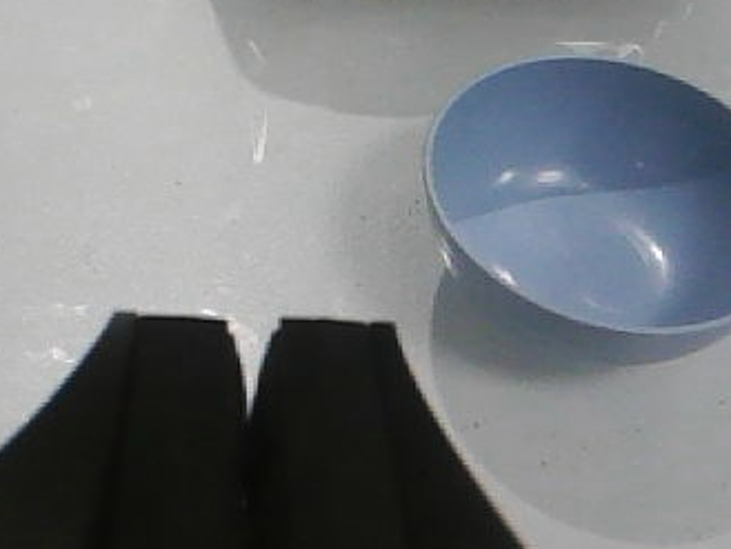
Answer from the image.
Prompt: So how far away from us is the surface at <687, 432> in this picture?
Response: 0.41 m

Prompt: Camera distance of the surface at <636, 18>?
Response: 0.55 m

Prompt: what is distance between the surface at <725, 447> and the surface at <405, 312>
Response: 0.12 m

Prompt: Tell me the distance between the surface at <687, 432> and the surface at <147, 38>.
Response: 0.30 m

